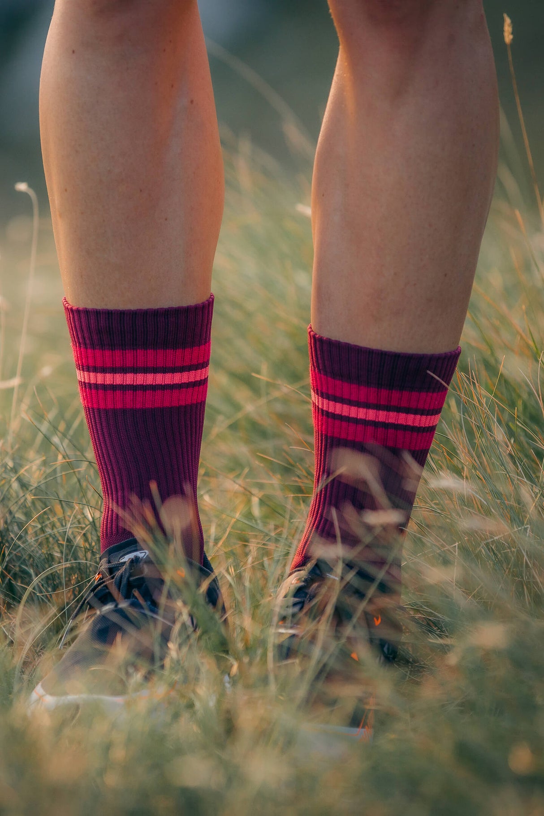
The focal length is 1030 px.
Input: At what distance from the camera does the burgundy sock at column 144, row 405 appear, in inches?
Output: Approx. 26.4 inches
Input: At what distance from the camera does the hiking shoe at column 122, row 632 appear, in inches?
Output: Approx. 24.5 inches
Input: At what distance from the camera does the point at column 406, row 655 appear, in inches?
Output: Approx. 25.0 inches
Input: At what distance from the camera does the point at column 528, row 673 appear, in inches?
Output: Approx. 21.2 inches
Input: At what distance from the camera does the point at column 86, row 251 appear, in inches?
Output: Approx. 25.5 inches
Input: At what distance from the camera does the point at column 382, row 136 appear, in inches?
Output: Approx. 24.8 inches
